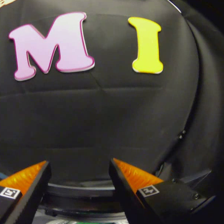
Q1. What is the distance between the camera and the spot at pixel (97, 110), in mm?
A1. around 565 millimetres

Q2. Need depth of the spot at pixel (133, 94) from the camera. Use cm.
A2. around 57.3 centimetres

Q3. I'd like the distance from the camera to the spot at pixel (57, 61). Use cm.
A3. around 43.5 centimetres

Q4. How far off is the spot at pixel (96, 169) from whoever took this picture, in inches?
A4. around 26.6 inches

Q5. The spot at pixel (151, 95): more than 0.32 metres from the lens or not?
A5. yes

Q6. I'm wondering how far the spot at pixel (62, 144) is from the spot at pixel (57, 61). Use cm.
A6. around 48.6 centimetres

